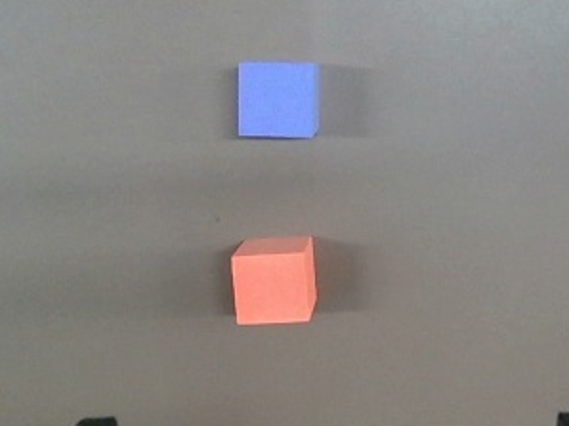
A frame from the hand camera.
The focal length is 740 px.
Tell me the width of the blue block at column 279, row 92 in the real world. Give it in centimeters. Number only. 6
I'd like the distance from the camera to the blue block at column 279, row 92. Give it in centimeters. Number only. 60
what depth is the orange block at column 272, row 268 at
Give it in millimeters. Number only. 624
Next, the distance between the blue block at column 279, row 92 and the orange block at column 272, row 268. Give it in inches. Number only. 6
